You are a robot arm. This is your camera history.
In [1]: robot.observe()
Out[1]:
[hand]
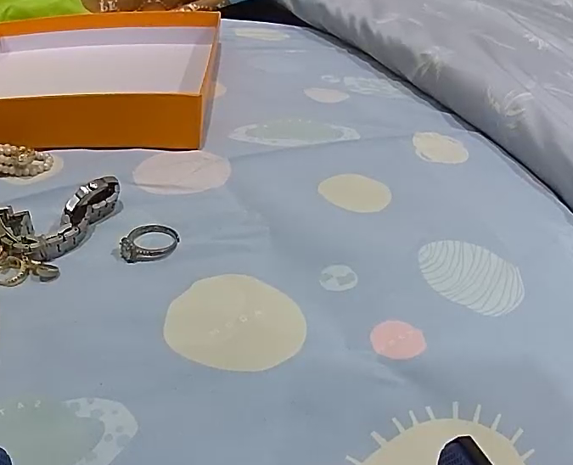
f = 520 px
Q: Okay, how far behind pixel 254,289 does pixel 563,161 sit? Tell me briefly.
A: Relative to pixel 254,289, pixel 563,161 is further back by 82 mm.
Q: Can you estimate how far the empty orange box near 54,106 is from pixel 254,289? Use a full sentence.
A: The vector from pixel 254,289 to the empty orange box near 54,106 has a length of 149 mm.
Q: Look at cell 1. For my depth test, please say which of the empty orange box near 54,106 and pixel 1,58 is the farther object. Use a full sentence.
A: Of the empty orange box near 54,106 and pixel 1,58, the more remote from the camera is pixel 1,58.
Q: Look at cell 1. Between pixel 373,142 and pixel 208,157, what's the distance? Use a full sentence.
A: In the real scene, pixel 373,142 and pixel 208,157 are separated by 98 mm, point to point.
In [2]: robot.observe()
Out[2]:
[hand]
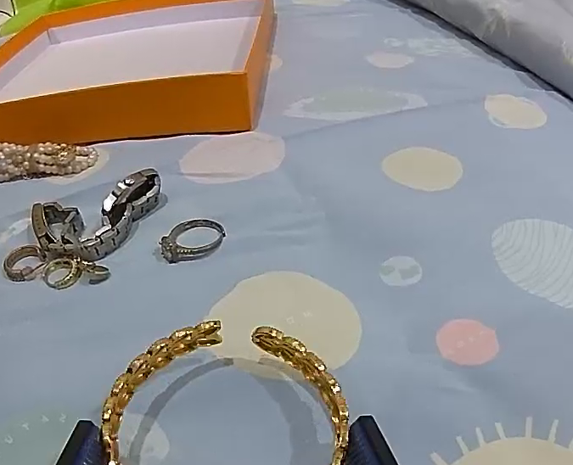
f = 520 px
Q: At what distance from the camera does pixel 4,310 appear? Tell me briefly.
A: Looking through the camera, pixel 4,310 is about 174 mm away.
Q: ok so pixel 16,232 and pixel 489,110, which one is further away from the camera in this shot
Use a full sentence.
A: Between pixel 16,232 and pixel 489,110, the one lying at greater depth is pixel 489,110.
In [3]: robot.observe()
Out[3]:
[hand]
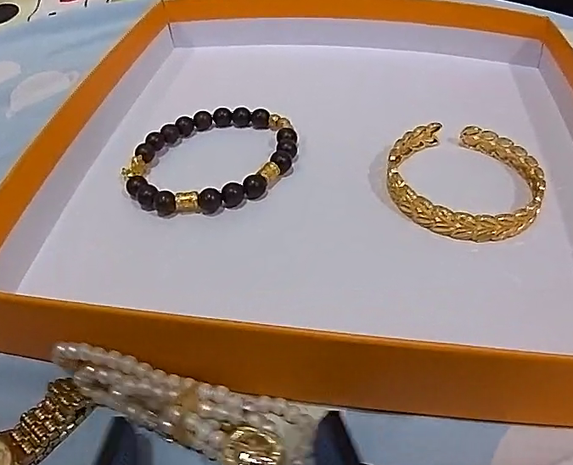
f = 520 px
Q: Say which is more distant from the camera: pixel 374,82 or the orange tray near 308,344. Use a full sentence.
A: Given pixel 374,82 and the orange tray near 308,344, the farther one from the lens is pixel 374,82.
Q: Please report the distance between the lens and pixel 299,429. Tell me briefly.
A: Pixel 299,429 sits 117 mm from the camera.
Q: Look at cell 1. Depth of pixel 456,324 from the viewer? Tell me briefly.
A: From the lens, pixel 456,324 is about 189 mm away.
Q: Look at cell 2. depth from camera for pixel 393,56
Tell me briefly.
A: From the lens, pixel 393,56 is about 327 mm away.
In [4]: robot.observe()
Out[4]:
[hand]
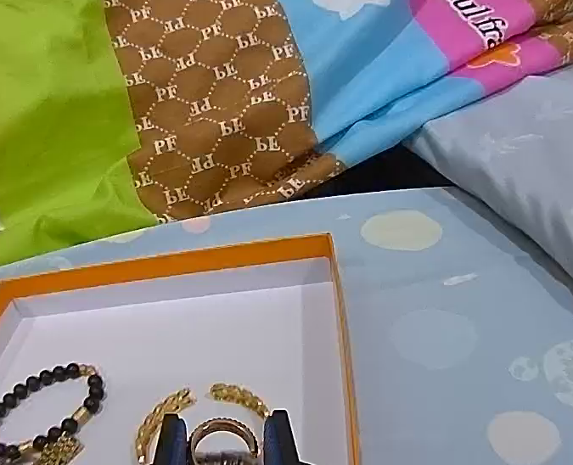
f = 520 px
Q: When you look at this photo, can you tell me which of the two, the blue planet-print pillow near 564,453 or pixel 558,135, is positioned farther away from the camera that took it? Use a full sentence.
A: For the blue planet-print pillow near 564,453 versus pixel 558,135, the deeper object is pixel 558,135.
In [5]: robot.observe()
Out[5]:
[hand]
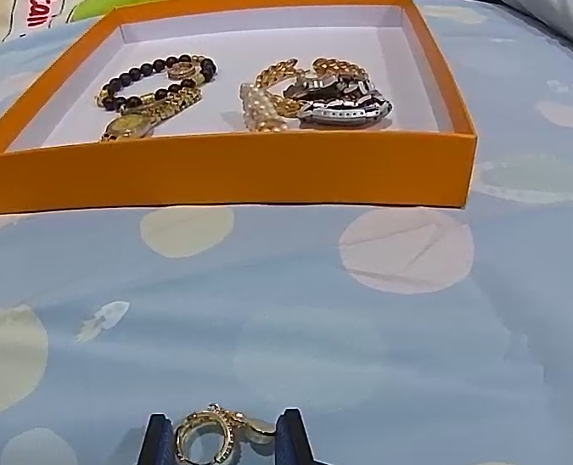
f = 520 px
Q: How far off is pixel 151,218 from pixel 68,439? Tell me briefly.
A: As the crow flies, pixel 68,439 to pixel 151,218 is 94 mm.
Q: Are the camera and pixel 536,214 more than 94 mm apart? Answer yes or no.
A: Yes
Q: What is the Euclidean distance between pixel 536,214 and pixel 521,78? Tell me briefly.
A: The estimated distance from pixel 521,78 to pixel 536,214 is 132 mm.
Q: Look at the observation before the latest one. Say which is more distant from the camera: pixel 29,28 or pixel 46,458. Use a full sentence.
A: Between pixel 29,28 and pixel 46,458, the greater distance from the camera belongs to pixel 29,28.
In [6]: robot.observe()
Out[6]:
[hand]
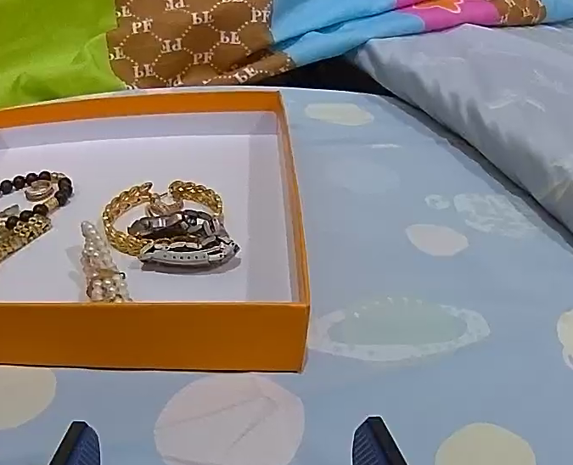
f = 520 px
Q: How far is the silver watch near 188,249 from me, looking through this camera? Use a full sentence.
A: From the viewpoint of this photo, the silver watch near 188,249 is 221 mm away.
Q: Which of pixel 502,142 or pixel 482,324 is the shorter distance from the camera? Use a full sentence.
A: In this photo, of pixel 502,142 and pixel 482,324, the one closer to the camera is pixel 482,324.
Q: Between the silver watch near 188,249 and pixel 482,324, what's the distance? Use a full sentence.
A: The distance of the silver watch near 188,249 from pixel 482,324 is about 126 mm.
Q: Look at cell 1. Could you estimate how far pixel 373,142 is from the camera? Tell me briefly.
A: The camera sees pixel 373,142 at a depth of 304 mm.
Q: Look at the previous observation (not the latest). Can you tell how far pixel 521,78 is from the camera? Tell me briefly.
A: Pixel 521,78 is at a depth of 280 mm.
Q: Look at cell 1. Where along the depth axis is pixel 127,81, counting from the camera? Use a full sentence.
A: From where the picture was taken, pixel 127,81 is about 352 mm away.
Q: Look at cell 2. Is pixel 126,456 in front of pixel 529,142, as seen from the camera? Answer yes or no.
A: Yes
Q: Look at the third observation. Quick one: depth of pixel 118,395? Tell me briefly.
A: Along the camera's viewing axis, pixel 118,395 is 120 mm out.
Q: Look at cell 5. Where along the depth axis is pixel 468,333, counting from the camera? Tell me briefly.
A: Pixel 468,333 appears at a camera distance of 149 mm.
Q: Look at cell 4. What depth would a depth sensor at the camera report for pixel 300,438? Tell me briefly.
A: Pixel 300,438 has a depth from the camera of 205 mm.
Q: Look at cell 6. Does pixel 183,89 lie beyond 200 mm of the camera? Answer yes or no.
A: Yes
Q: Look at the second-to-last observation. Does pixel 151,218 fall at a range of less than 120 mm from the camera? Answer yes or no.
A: No
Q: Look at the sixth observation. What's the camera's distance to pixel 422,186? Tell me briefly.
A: The z-distance from the camera to pixel 422,186 is 297 mm.
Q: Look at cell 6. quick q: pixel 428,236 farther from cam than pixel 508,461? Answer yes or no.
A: Yes
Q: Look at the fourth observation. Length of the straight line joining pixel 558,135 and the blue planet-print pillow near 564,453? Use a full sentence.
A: A straight line from pixel 558,135 to the blue planet-print pillow near 564,453 would be 238 mm long.
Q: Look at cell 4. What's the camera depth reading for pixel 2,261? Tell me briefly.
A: The range from the camera to pixel 2,261 is 355 mm.
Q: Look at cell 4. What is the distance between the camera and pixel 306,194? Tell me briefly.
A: The distance between the lens and pixel 306,194 is 392 mm.
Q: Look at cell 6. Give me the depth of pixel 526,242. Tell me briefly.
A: Pixel 526,242 is at a depth of 254 mm.
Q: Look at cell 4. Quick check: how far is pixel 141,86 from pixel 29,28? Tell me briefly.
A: Pixel 141,86 and pixel 29,28 sit about 111 mm from each other.
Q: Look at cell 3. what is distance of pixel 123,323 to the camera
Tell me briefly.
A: Pixel 123,323 appears at a camera distance of 116 mm.
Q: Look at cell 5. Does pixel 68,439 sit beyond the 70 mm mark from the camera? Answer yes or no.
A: Yes
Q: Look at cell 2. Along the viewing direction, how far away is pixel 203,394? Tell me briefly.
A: In camera coordinates, pixel 203,394 has a depth of 144 mm.
